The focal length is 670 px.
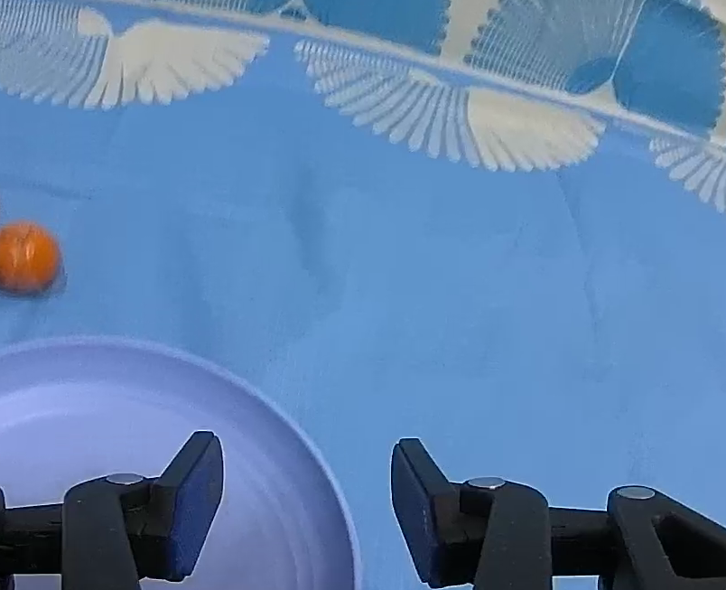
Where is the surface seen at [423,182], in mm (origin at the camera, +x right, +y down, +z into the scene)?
(41, -77, 456)

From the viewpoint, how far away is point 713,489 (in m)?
0.305

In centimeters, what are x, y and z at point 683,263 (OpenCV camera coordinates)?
(23.3, -2.3, 45.1)

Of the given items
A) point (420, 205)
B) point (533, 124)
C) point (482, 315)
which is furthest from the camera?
point (533, 124)

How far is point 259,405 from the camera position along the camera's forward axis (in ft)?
0.883

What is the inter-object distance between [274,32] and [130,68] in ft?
0.450

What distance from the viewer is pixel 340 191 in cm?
43.2

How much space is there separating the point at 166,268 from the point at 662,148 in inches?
18.34

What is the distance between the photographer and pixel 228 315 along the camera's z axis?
33.4 cm

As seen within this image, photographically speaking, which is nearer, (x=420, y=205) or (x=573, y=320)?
(x=573, y=320)

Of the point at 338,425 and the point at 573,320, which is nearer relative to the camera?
the point at 338,425

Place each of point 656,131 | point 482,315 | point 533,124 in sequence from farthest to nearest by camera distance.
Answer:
point 656,131, point 533,124, point 482,315

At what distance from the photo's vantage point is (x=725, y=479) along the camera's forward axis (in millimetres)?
311

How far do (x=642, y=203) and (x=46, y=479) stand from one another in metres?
0.455

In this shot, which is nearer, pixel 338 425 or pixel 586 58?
pixel 338 425

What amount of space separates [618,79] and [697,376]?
0.352 metres

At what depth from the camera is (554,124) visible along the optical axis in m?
0.564

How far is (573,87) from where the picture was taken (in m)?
0.607

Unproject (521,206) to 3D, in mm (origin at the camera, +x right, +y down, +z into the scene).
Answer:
(110, -61, 458)

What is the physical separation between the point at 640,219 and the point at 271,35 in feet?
1.144

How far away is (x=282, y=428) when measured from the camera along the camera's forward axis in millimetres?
264

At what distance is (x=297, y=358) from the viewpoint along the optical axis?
1.054ft

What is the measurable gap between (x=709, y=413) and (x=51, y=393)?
0.342m
